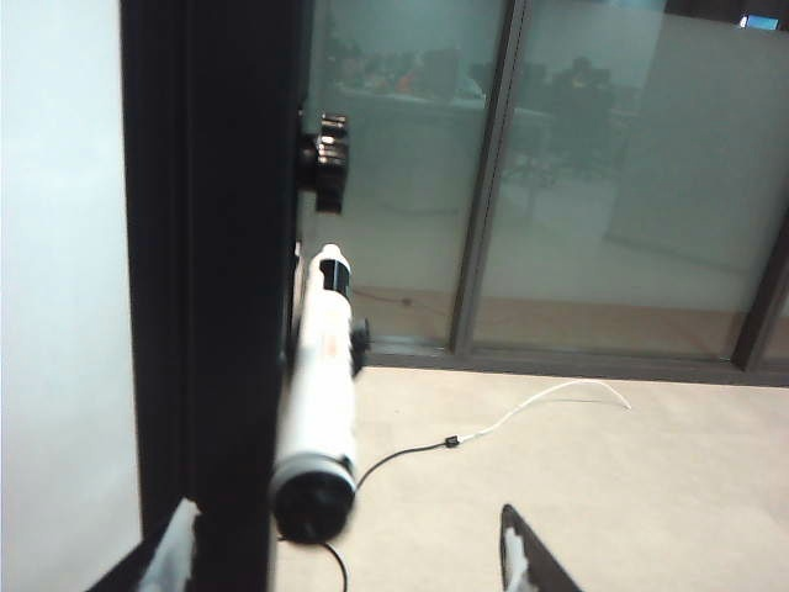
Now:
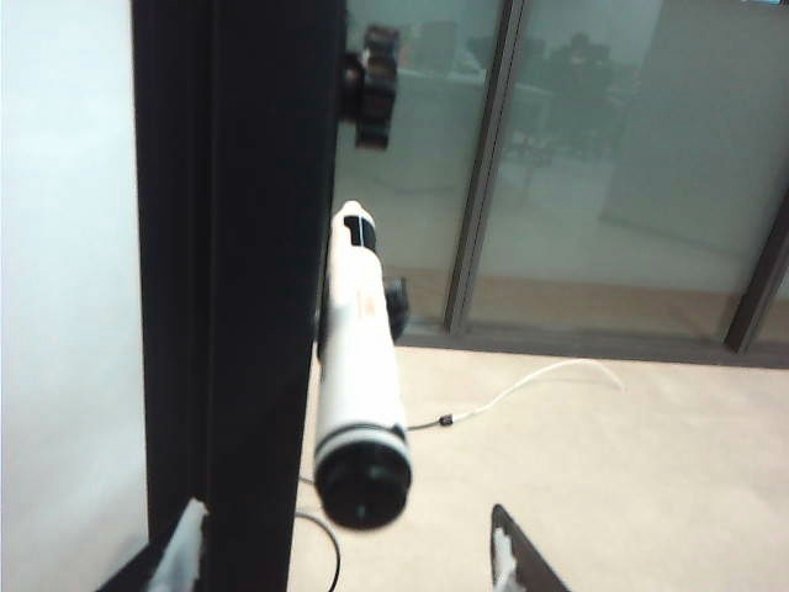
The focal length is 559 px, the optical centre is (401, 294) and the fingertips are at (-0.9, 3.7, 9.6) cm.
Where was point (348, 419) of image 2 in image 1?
[301, 450]
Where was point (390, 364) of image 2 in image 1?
[346, 399]
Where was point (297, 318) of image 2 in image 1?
[265, 359]
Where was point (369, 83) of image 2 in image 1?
[322, 162]
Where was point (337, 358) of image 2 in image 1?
[297, 395]
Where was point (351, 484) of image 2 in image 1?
[303, 506]
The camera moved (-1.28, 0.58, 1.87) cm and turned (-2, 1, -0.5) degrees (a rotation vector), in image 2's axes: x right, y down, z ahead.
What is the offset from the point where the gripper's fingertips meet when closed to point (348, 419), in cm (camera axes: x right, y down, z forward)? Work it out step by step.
Match in image 1: (301, 450)
Lens distortion: small
With the camera's turn undone = (301, 450) rotated by (2, -1, 0.5) degrees = (291, 429)
Parallax in x = 291 - 348 = -57 px
Pixels from centre = 291 - 401 = -110 px
Depth = (focal length · move right - pixels from centre · move ahead) / parallax = (559 · (-1.28) - (-110) · 1.87) / (-57) = (-715.52 - (-205.7)) / (-57) = -509.82 / (-57) = 8.9 cm
Right of the camera = (x - centre x) · depth / focal length = (348 - 401) · 8.9 / 559 = -0.8 cm
Down from the camera = (y - centre y) · depth / focal length = (419 - 294) · 8.9 / 559 = 2.0 cm
Offset = (right, down, depth) - fingertips = (-0.8, 2.0, 8.9) - (-0.9, 3.7, 9.6) = (0.1, -1.7, -0.7) cm
Would closing now pinch that exact spot? maybe
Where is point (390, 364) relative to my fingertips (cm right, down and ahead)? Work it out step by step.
Match in image 1: (346, 399)
Lens distortion: small
With the camera's turn undone = (346, 399) rotated by (2, -1, 0.5) degrees = (336, 379)
Parallax in x = 336 - 390 = -54 px
Pixels from centre = 336 - 401 = -65 px
Depth = (focal length · move right - pixels from centre · move ahead) / parallax = (559 · (-1.28) - (-65) · 1.87) / (-54) = (-715.52 - (-121.55)) / (-54) = -593.97 / (-54) = 11.0 cm
Right of the camera = (x - centre x) · depth / focal length = (390 - 401) · 11.0 / 559 = -0.2 cm
Down from the camera = (y - centre y) · depth / focal length = (364 - 294) · 11.0 / 559 = 1.4 cm
Offset = (right, down, depth) - fingertips = (-0.2, 1.4, 11.0) - (-0.9, 3.7, 9.6) = (0.7, -2.3, 1.4) cm
Would closing now pinch that exact spot? no
